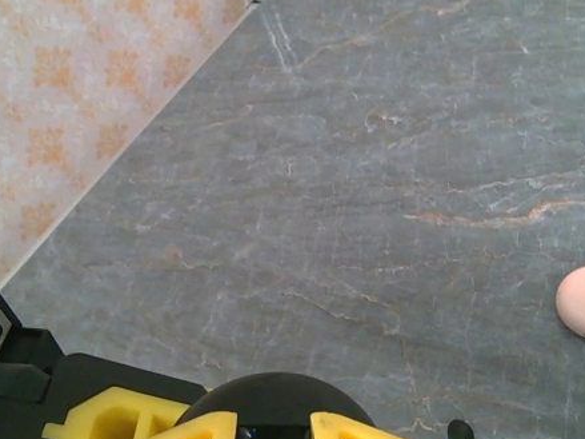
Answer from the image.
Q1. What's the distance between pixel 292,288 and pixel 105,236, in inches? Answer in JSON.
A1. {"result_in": 9.2}

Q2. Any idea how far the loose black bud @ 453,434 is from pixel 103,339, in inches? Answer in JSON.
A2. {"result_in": 12.1}

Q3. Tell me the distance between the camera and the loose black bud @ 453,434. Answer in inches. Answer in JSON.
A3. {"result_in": 12.4}

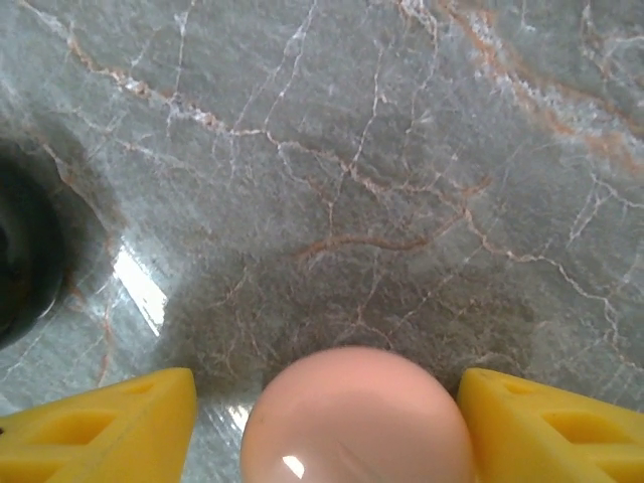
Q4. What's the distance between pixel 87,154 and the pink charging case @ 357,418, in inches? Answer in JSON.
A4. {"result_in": 3.2}

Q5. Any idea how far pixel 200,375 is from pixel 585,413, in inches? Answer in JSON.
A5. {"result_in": 3.2}

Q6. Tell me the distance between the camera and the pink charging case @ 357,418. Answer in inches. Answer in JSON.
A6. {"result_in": 3.0}

